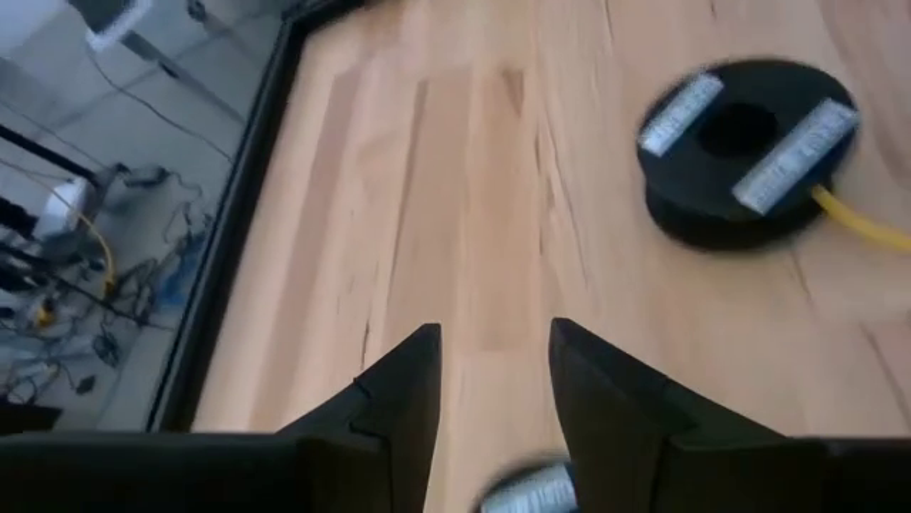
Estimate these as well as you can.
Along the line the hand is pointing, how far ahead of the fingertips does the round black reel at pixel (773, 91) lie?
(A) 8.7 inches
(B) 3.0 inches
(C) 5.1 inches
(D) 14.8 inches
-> (B) 3.0 inches
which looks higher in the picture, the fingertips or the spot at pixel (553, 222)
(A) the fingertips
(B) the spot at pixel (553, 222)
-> (B) the spot at pixel (553, 222)
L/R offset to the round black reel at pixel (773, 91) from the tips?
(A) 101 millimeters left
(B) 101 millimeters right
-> (B) 101 millimeters right
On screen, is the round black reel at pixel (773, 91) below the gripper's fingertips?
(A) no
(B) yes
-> (A) no
